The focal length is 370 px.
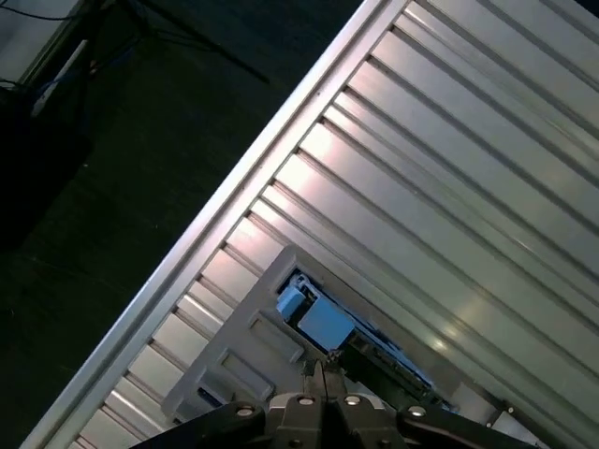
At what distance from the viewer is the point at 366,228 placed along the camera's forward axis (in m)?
0.366

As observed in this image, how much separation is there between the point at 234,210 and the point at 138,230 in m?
0.910

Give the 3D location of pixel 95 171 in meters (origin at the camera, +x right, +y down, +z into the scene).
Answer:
(-0.649, -0.182, 1.171)

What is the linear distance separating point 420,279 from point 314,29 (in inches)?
42.75

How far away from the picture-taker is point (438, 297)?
365mm

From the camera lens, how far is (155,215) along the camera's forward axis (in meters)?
1.163

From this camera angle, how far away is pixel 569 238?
1.203ft

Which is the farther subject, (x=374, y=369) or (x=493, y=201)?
(x=493, y=201)

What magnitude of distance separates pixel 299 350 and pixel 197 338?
0.333 ft

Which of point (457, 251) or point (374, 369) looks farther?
point (457, 251)

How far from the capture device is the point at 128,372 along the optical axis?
0.361 meters

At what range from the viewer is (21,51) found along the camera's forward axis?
1.046 metres

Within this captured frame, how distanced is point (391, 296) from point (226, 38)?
1128mm

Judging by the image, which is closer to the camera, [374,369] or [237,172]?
[374,369]

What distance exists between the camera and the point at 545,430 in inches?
14.21

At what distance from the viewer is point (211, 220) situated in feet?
1.203

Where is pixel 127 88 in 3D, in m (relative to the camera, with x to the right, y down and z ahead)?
(-0.555, -0.453, 1.184)
